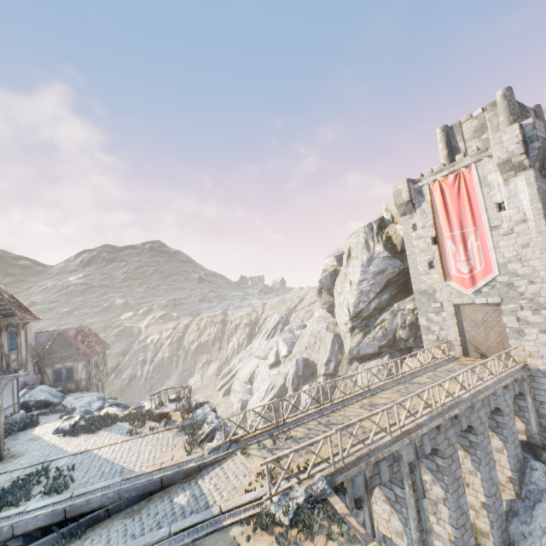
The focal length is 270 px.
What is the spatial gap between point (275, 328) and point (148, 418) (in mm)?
32472

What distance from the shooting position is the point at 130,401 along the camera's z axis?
44719mm

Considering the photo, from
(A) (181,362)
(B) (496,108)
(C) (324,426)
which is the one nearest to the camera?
(C) (324,426)

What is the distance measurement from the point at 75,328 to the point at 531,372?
3884cm

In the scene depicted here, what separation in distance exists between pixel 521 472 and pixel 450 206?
16940 millimetres

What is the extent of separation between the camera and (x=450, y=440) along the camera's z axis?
1291 cm

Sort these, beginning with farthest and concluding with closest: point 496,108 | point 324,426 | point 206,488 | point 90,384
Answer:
point 90,384, point 496,108, point 324,426, point 206,488

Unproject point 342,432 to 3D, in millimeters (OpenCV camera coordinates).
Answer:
(3032, 6976, 11906)

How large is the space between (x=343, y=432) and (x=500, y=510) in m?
10.2

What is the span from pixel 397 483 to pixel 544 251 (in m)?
15.5

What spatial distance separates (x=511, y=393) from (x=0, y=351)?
1147 inches

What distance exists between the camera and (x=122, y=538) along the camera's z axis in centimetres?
880

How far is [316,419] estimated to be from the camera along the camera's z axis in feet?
44.4

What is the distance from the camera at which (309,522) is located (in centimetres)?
732

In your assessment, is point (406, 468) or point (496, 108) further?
point (496, 108)

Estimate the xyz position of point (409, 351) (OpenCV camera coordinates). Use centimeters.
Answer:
(1322, 754, 2636)

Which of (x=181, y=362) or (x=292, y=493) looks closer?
(x=292, y=493)

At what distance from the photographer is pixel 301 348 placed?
3744 cm

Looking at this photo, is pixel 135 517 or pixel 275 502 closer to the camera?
pixel 275 502

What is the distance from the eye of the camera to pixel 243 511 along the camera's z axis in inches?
325

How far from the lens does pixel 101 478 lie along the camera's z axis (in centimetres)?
1108

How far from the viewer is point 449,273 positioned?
2077 cm

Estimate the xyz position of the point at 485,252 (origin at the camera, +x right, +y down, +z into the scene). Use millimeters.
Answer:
(14522, -1368, 18625)
